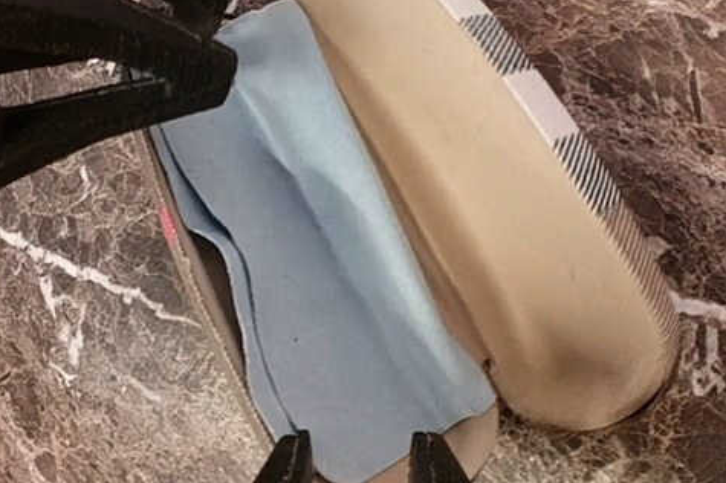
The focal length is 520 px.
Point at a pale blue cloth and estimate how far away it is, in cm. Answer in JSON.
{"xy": [358, 364], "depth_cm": 12.3}
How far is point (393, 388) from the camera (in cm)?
12.2
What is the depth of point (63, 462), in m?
0.185
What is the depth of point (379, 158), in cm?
14.2
